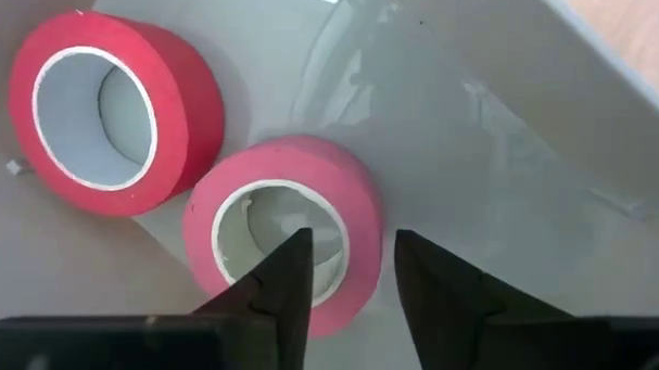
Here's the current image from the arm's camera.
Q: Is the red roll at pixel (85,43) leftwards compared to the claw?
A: yes
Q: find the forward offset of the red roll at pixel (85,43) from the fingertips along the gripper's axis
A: 0.3 inches
